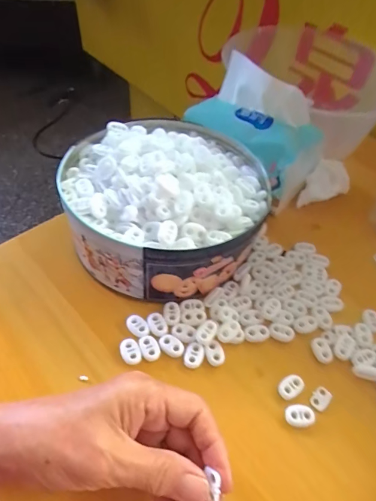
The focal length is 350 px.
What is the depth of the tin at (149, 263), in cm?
35.1
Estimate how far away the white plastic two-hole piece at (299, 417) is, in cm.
27.6
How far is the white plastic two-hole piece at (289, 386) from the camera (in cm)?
28.8
